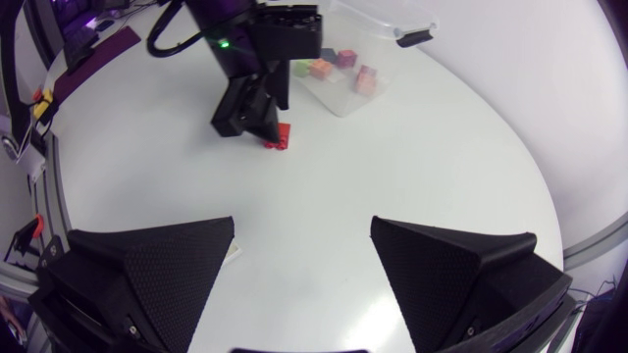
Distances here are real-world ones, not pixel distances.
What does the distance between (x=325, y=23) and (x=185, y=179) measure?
26.3 cm

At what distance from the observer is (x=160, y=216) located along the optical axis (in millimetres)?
233

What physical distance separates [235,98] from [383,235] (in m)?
0.150

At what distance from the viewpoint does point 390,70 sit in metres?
0.299

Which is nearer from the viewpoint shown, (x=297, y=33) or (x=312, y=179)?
(x=297, y=33)

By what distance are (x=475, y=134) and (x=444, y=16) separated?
0.337 meters

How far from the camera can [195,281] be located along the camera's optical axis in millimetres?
65

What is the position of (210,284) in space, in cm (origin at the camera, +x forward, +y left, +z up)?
(7.7, 3.9, -4.9)

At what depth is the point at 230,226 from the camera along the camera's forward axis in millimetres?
98

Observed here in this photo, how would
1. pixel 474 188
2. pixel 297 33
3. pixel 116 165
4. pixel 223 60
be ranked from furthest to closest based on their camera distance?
pixel 474 188 → pixel 116 165 → pixel 223 60 → pixel 297 33

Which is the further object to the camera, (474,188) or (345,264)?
(474,188)

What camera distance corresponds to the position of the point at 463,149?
0.351 meters

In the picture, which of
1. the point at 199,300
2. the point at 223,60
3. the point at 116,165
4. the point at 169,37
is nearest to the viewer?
the point at 199,300

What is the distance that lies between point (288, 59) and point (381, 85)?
0.734ft

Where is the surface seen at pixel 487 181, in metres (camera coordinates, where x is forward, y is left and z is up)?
(0.321, -0.347, -0.032)

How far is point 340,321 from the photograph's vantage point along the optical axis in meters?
0.201

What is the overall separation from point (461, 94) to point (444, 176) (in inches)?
11.66

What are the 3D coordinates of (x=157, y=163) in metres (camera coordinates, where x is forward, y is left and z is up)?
(0.267, 0.209, 0.003)

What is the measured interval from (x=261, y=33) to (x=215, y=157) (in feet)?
0.596

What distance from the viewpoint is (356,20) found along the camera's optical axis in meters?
0.184

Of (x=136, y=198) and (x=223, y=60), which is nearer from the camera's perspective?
(x=223, y=60)

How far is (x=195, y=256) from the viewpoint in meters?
0.067

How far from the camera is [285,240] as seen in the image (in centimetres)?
24.2
